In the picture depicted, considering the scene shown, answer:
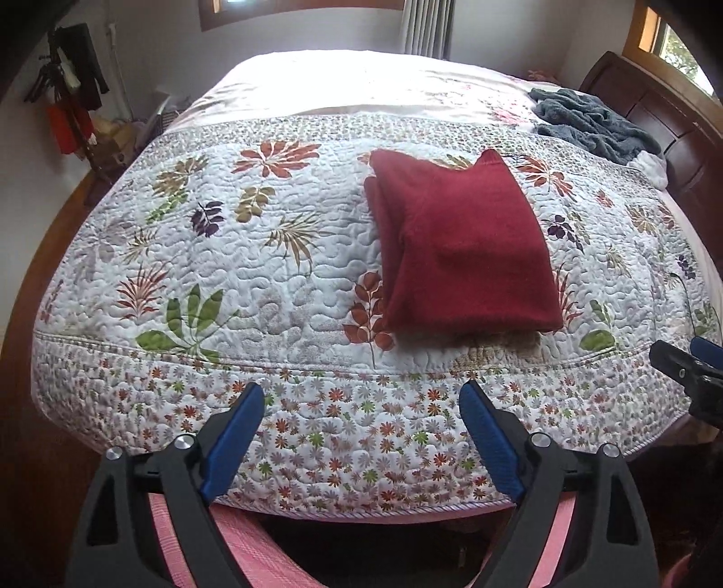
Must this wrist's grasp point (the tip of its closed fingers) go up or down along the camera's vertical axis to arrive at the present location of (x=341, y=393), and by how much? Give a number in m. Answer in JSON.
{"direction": "down", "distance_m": 0.048}

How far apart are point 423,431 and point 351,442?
7.0cm

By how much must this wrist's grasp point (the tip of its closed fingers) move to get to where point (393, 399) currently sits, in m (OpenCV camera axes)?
(0.032, 0.056, 0.133)

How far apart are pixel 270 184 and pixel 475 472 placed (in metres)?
0.496

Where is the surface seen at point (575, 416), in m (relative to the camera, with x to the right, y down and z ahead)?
(0.267, 0.135, 0.249)

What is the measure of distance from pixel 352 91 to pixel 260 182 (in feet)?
1.829

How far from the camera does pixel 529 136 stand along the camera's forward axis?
56.7 centimetres

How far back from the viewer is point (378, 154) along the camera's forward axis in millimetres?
350

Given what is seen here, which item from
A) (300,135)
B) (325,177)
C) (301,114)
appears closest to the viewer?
(325,177)

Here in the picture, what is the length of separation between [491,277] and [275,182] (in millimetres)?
366

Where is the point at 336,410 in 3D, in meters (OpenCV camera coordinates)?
(-0.024, 0.097, 0.250)

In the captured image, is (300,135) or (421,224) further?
(300,135)

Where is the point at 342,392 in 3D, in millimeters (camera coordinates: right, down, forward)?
(-18, 83, 261)

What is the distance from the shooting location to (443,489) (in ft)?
0.732

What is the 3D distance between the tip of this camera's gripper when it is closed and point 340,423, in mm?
137

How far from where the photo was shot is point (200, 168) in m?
0.430

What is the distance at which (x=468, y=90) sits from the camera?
29.45 inches

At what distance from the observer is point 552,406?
258mm

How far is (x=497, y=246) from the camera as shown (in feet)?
0.992

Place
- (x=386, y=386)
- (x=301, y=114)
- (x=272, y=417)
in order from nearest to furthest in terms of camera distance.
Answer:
(x=272, y=417) < (x=386, y=386) < (x=301, y=114)

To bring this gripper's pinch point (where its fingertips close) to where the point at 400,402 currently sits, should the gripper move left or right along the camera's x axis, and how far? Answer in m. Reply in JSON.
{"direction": "right", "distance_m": 0.039}

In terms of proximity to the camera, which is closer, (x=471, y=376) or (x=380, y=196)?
(x=471, y=376)

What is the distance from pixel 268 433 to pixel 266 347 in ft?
0.299

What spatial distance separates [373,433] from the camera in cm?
24.1

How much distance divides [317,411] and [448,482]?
149 mm

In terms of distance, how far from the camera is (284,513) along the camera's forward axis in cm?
20.8

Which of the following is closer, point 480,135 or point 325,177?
point 325,177
